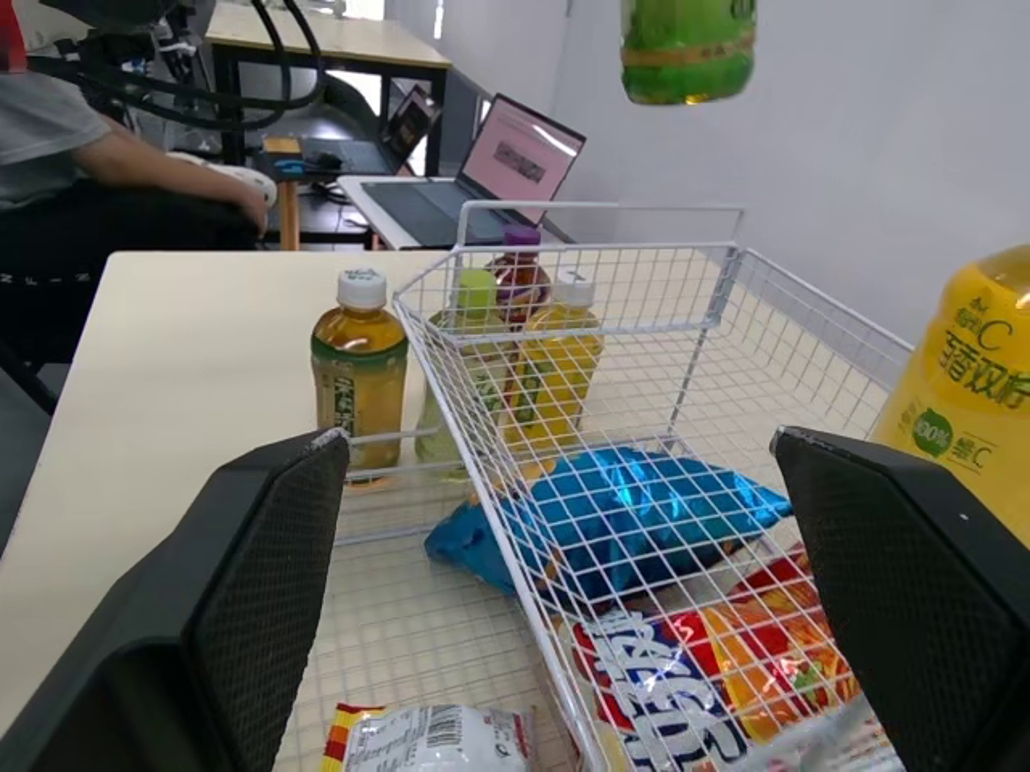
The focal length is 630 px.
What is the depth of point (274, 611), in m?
0.071
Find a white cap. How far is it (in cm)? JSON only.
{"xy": [362, 285], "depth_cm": 37.0}
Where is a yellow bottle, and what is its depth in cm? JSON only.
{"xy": [956, 410], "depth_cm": 18.7}
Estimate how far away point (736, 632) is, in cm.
26.2
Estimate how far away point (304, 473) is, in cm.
8.1
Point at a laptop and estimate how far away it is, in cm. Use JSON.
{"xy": [523, 153], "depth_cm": 120.7}
